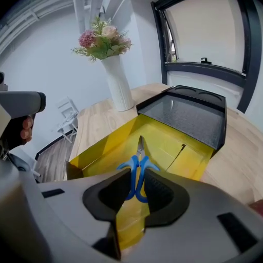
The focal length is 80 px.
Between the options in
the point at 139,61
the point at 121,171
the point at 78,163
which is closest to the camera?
the point at 121,171

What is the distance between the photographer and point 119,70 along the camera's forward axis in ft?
0.86

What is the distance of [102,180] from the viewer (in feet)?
0.22

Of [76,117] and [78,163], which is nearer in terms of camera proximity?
[78,163]

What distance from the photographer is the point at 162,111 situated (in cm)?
18.2

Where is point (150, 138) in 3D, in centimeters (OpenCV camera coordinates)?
(5.1, 2.0, 20.2)

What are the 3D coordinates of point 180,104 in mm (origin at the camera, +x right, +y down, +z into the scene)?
(137, -77, 188)

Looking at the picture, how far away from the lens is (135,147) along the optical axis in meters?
0.20

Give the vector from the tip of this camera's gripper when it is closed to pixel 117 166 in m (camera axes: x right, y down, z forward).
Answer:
(-0.033, 0.028, 0.063)

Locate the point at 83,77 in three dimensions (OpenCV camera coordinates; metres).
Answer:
(-1.000, -1.099, 1.270)

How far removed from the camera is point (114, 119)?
1.091 feet

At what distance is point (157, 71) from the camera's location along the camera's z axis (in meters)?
0.78

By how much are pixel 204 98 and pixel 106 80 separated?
1839mm

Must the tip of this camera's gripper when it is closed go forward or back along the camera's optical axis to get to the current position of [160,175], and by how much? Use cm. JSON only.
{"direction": "back", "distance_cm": 3.0}

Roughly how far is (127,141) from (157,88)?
534 mm

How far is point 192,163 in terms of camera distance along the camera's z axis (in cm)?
12.5

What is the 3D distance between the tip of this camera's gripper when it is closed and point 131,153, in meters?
0.08

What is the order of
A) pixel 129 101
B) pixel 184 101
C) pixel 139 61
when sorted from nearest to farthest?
pixel 184 101 → pixel 129 101 → pixel 139 61

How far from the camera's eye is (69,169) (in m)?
0.14

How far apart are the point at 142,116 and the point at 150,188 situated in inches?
7.16

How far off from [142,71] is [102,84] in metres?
1.13

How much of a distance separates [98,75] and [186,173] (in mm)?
1952

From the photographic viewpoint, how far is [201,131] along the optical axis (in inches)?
4.35

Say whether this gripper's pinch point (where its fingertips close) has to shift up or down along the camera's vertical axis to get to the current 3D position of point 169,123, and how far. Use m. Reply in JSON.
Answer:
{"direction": "up", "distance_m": 0.069}

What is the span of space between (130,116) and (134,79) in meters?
0.99

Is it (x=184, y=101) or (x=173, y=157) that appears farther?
(x=184, y=101)

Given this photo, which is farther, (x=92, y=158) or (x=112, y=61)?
(x=112, y=61)
